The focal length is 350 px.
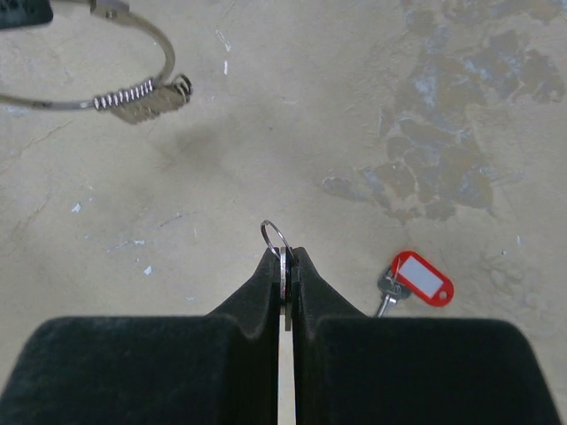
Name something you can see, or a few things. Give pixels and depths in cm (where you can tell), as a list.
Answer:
- red-tagged key (424,277): 23.9 cm
- small ring (275,237)

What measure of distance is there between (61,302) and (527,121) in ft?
1.183

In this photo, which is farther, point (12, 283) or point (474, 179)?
point (12, 283)

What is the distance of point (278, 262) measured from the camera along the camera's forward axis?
0.122 meters

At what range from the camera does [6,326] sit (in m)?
0.268

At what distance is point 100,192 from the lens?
0.256 m

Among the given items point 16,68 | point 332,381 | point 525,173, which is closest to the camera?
point 332,381

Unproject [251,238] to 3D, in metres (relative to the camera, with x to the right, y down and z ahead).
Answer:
(-0.027, 0.015, 0.250)

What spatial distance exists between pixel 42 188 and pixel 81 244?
2.05 inches

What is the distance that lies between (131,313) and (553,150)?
0.320 m

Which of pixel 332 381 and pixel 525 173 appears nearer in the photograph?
pixel 332 381

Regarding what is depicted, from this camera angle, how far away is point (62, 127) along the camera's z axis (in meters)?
0.256

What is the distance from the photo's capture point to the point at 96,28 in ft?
0.820

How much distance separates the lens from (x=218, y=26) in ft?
0.798

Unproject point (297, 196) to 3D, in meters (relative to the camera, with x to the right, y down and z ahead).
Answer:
(0.005, -0.015, 0.246)

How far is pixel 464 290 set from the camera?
0.240 metres

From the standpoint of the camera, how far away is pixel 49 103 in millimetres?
256

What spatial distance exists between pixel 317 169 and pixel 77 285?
0.658 feet
